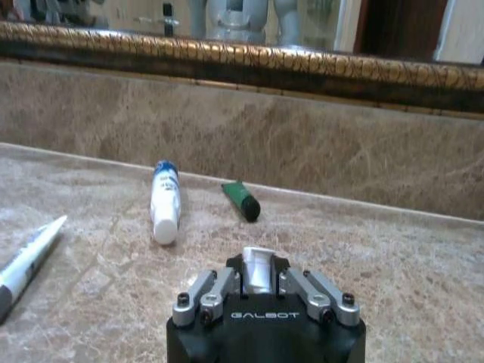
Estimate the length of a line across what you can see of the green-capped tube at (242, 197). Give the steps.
Physical size ≈ 2.9 cm
Edge pixels: (234, 205), (249, 193)
Size in pixels = √((249 − 234)² + (205 − 193)²) = 19 px
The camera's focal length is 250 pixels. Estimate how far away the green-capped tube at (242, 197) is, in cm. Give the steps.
Depth = focal length × physical size ÷ size in pixels = 250 × 2.9 ÷ 19 = 38.2 cm
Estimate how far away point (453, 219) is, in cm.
40.9
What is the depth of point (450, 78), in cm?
35.7
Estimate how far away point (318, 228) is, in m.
0.354
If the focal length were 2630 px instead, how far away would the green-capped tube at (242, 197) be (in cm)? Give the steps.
Depth = focal length × physical size ÷ size in pixels = 2630 × 2.9 ÷ 19 = 401.4 cm
